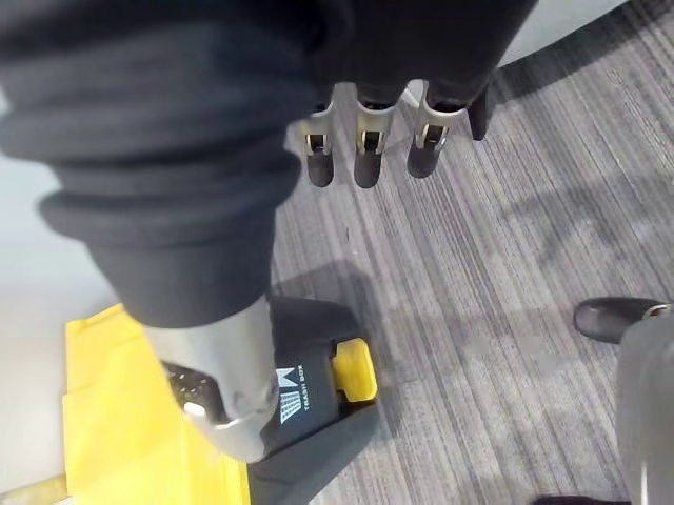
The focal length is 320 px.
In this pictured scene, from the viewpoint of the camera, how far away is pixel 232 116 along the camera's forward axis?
0.04 meters

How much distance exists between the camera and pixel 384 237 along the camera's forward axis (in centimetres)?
69.2

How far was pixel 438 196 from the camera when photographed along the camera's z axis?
64.3cm

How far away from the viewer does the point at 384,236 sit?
69.2 centimetres

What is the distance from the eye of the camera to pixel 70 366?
48.3 cm

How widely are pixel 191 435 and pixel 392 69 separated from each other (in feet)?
1.17

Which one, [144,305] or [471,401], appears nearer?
[144,305]

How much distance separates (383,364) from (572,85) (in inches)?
24.15

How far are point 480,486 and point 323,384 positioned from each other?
0.32 m

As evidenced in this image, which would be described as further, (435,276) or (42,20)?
(435,276)

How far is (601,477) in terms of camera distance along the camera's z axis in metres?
0.46

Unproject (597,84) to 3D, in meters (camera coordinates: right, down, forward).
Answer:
(0.457, -0.304, 0.533)

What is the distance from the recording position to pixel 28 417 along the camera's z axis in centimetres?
44.6

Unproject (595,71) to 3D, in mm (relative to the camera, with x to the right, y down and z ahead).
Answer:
(458, -330, 537)

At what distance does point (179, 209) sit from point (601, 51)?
0.78 metres

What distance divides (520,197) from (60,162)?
65.7 cm

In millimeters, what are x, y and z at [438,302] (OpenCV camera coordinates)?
(213, 75, 612)

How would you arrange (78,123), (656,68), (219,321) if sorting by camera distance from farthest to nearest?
(656,68) → (219,321) → (78,123)

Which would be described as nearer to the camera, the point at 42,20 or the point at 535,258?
the point at 42,20

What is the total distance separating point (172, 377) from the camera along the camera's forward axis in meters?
0.07

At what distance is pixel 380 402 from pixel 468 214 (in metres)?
0.41

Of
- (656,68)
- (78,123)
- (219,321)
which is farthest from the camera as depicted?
(656,68)

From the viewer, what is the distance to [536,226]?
549mm
